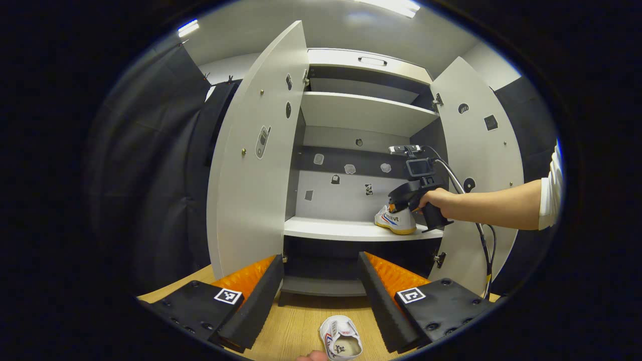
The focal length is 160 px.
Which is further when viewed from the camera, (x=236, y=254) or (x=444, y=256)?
(x=444, y=256)

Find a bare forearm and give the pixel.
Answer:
[492,208]

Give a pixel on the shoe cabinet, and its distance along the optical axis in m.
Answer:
[360,113], 0.517 m

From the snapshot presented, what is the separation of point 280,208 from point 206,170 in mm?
769

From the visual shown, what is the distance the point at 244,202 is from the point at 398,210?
1.232 ft

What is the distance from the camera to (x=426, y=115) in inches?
17.18

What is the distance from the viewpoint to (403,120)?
0.515m

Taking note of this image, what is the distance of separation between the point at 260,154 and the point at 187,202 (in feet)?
2.735

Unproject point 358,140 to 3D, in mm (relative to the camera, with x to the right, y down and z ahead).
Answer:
(167, -213, 656)

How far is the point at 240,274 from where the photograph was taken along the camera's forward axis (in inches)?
3.87

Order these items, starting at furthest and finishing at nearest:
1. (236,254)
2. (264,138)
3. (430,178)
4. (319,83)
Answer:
(319,83)
(430,178)
(264,138)
(236,254)

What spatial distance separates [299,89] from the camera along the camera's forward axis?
1.261 feet

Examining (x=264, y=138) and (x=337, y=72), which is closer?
(x=264, y=138)

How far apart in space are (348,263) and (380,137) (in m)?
0.644

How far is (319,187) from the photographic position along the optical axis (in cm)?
65.6

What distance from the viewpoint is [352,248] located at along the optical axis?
2.104 ft

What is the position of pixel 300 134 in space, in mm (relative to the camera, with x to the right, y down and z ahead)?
(-74, -212, 583)

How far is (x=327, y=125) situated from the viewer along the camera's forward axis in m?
0.645

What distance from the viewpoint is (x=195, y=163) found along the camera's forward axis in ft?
2.413
